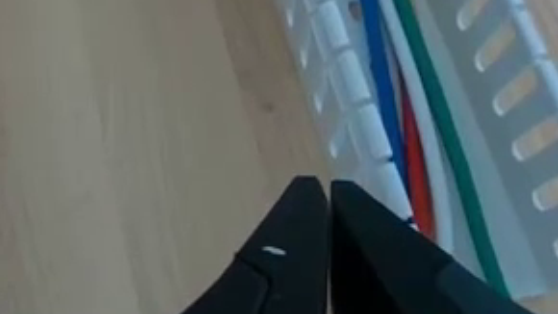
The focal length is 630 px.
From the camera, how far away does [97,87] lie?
0.190 m

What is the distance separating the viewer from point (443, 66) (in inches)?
7.67

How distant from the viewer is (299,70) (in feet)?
0.636

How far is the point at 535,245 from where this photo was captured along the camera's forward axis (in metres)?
0.178

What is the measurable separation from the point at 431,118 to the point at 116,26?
0.337ft

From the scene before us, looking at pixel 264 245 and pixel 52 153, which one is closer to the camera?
pixel 264 245

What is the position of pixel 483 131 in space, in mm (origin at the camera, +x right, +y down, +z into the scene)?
(61, -8, 188)

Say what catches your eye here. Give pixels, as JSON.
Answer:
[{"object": "cables", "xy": [380, 43]}]

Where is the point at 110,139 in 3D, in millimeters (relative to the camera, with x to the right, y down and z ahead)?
(-50, -5, 185)

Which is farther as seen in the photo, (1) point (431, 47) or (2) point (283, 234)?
(1) point (431, 47)

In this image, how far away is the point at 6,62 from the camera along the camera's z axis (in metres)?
0.190

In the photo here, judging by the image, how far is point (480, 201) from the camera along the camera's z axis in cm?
18.3

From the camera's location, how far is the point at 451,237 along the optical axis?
18.1 cm

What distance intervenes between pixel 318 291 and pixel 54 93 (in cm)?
14.3

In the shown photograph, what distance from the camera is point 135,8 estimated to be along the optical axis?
0.199 metres

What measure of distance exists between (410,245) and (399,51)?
0.122m

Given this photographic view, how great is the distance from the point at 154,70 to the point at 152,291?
0.067 metres
